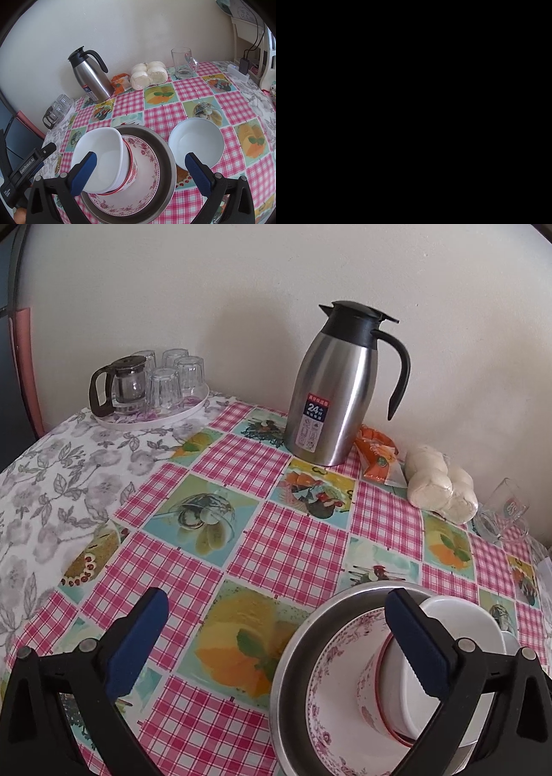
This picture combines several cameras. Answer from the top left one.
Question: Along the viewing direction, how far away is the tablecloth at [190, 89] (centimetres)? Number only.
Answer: 33

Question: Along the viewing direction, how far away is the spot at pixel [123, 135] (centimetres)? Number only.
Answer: 24

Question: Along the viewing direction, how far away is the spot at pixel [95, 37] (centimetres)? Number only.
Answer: 36

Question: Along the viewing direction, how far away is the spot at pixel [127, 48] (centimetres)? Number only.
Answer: 43

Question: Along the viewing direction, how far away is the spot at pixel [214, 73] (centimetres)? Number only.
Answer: 34

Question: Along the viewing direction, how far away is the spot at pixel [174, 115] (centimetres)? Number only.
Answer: 29

